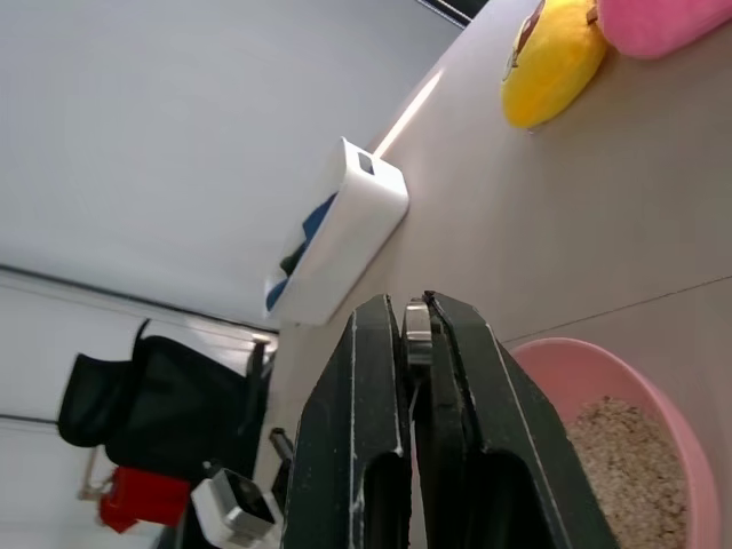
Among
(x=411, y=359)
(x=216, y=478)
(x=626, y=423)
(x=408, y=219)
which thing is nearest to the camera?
(x=411, y=359)

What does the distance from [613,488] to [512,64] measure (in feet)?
0.946

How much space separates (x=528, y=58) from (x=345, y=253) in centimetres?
30.2

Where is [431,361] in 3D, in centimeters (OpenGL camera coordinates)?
(1.1, -1.3, -6.8)

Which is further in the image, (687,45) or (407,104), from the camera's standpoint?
(407,104)

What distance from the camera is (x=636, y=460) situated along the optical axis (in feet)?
0.618

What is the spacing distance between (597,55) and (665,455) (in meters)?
0.250

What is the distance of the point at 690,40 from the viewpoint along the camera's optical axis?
9.57 inches

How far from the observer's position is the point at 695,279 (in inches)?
7.87

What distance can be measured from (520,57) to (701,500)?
29.0 centimetres

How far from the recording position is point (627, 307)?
0.224 meters

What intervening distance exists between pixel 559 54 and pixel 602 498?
268 mm

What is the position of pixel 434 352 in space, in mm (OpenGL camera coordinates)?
(12, -13, -72)

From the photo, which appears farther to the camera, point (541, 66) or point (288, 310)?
point (288, 310)

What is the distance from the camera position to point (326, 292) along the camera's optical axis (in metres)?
0.594

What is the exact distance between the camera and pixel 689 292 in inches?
7.88

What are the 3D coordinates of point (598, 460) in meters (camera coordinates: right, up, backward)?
(0.109, -0.086, -0.204)

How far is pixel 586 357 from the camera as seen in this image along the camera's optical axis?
222 mm

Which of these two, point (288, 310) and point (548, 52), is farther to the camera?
point (288, 310)

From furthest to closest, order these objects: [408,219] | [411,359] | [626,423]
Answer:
[408,219] → [626,423] → [411,359]

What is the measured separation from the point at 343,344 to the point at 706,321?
0.188 m

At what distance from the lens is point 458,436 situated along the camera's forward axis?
6.0 cm

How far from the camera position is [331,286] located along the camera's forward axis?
1.931 ft
